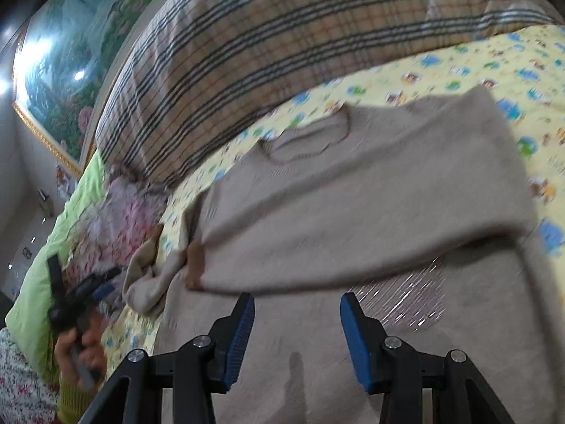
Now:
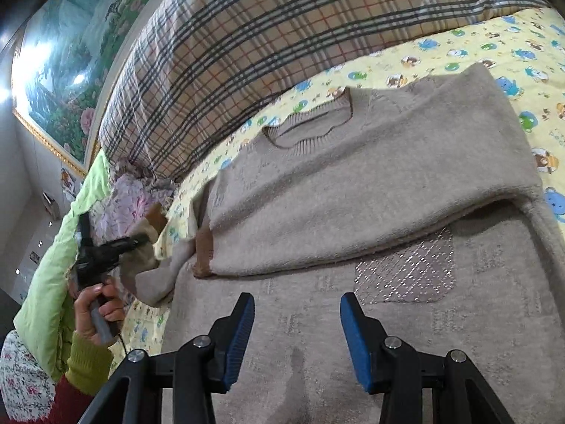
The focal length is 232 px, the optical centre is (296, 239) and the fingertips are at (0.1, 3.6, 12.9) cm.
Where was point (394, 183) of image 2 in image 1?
[387, 209]
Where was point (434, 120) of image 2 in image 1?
[432, 144]
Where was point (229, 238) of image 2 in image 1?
[221, 253]
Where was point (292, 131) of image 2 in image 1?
[287, 145]
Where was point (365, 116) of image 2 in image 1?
[362, 135]
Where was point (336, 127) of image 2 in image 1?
[332, 144]
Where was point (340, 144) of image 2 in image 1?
[335, 163]
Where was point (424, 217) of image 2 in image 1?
[417, 247]
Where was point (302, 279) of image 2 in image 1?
[294, 301]
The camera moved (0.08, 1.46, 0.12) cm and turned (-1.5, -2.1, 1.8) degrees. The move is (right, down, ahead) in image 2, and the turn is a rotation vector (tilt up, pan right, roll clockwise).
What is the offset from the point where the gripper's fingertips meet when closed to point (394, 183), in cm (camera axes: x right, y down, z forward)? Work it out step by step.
In image 1: (387, 209)
Lens distortion: too large to triangulate
Depth by eye ≈ 18.9 cm
Right of the camera ≈ 8.7 cm
Down from the camera ≈ -4.9 cm
From the fingertips = (right, down, depth) − fingertips = (8.7, -4.9, 18.9) − (0.1, 3.6, 12.9) = (8.6, -8.5, 6.0) cm
Between the fingers? no
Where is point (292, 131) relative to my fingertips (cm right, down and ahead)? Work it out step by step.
In image 1: (287, 145)
Lens distortion: small
With the camera's turn undone = (287, 145) rotated by (1.5, 2.1, -1.8) degrees = (292, 138)
Disparity in y = 138 − 131 = 7 px, too small to triangulate
Depth by eye ≈ 31.1 cm
Right of the camera ≈ -0.6 cm
Down from the camera ≈ -15.7 cm
From the fingertips = (right, down, depth) − fingertips = (-0.6, -15.7, 31.1) − (0.1, 3.6, 12.9) = (-0.7, -19.3, 18.2) cm
Between the fingers? no
